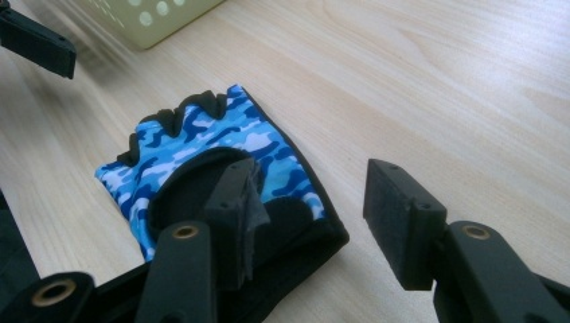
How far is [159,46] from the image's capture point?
0.754 ft

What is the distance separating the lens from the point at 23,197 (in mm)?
172

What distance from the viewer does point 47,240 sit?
0.156m

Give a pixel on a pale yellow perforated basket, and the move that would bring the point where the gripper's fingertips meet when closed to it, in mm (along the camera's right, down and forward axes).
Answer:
(155, 20), offset (-105, -112, 105)

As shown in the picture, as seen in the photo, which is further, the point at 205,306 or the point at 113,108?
the point at 113,108

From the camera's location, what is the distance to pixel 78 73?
0.738ft

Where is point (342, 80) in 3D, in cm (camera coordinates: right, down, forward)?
(3.7, -5.2, 18.9)

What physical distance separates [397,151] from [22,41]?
22.7 centimetres

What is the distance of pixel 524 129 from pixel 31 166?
0.954ft

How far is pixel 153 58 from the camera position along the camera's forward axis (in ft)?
0.732

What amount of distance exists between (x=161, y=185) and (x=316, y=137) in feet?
0.281

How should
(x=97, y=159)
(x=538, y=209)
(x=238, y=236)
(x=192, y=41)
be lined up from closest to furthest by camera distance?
(x=238, y=236), (x=538, y=209), (x=97, y=159), (x=192, y=41)

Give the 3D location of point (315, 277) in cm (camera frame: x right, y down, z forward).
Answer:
(1.4, 5.2, 13.0)

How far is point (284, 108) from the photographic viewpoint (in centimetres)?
18.2

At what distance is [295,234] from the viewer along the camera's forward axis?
0.117 meters

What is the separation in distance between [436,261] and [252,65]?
0.572ft

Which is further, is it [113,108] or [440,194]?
[113,108]

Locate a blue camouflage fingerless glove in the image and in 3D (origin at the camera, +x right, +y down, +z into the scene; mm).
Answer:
(202,144), at (-42, -9, 150)

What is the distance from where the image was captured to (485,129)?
15.8 cm
